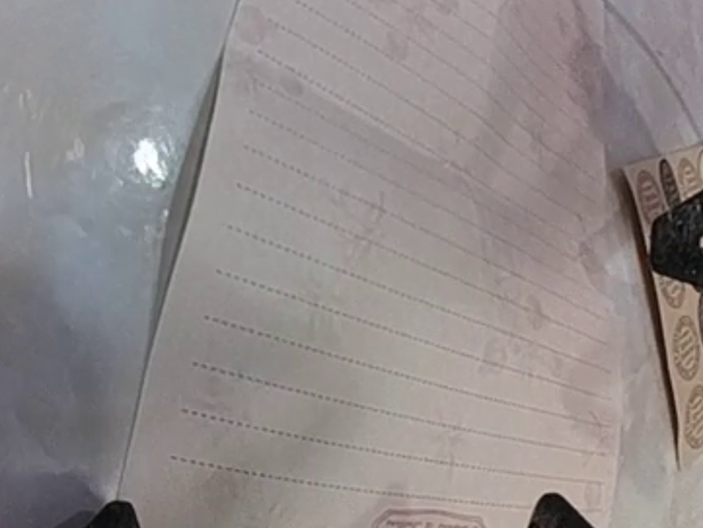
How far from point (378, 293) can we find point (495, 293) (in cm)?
4.0

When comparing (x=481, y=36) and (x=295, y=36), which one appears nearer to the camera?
(x=295, y=36)

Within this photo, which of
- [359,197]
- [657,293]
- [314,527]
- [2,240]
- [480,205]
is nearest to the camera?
[2,240]

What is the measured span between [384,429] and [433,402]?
0.052 ft

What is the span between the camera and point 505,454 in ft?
0.535

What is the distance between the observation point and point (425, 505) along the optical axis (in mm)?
143

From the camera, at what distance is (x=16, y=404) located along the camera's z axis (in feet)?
0.304

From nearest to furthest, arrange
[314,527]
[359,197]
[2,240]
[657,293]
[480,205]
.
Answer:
[2,240] → [314,527] → [359,197] → [480,205] → [657,293]

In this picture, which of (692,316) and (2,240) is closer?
(2,240)

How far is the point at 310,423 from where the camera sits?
12.7 centimetres

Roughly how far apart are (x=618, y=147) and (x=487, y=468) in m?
0.133

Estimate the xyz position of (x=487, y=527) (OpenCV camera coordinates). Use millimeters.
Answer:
(33, 63, 156)

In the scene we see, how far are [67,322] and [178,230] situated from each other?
0.026 meters

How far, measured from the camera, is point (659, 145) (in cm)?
26.0

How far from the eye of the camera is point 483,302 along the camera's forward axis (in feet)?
0.546

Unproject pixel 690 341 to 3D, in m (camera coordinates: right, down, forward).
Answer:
(0.129, 0.032, 0.241)

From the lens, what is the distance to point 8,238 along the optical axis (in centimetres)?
9.5

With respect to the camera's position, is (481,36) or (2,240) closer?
(2,240)

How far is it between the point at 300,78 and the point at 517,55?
87 millimetres

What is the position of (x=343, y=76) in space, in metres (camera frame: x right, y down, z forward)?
(-0.002, -0.041, 0.147)

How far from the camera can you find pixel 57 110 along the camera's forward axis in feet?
0.339

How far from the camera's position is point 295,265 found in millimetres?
131

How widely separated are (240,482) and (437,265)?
0.223 ft
